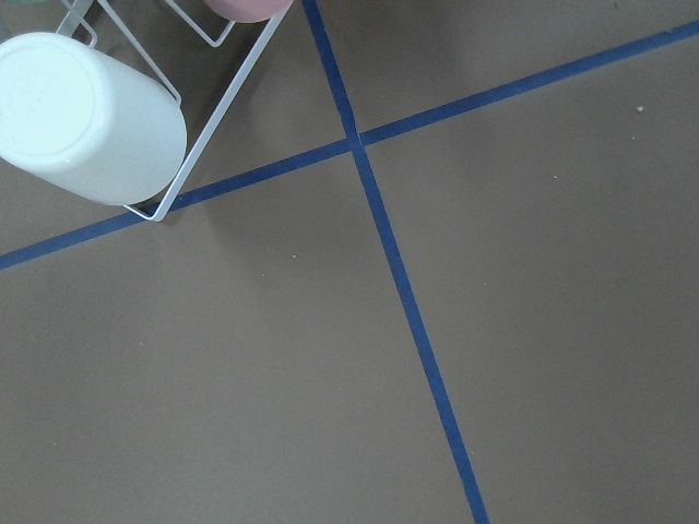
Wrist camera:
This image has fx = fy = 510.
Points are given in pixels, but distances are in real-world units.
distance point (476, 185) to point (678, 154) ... 0.144 metres
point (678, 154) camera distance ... 0.358 metres
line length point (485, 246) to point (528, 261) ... 0.032 metres
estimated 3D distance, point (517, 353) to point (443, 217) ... 0.110 metres
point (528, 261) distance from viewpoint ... 0.362 metres
